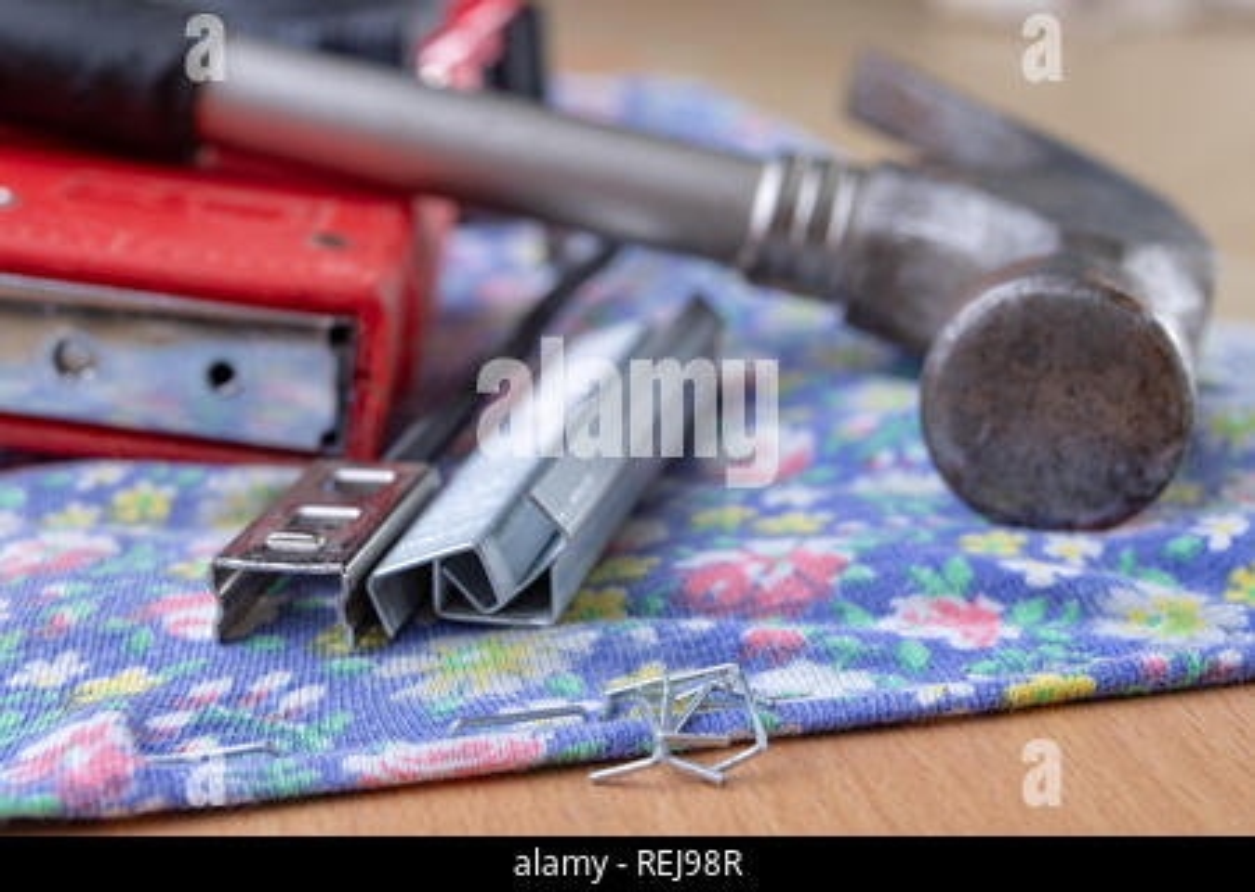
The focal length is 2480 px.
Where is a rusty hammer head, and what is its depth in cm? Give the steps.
Position in the image: (1024, 308)
Edge pixels: (879, 57), (1142, 503)
Apparent span = √((1142 - 879)² + (503 - 57)²) = 518 px
True span ≈ 6.0 cm
Depth = focal length · true span / apparent span = 2480 · 6.0 / 518 = 28.7 cm
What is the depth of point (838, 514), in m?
0.30
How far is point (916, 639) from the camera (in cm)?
26.7
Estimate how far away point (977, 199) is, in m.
0.33
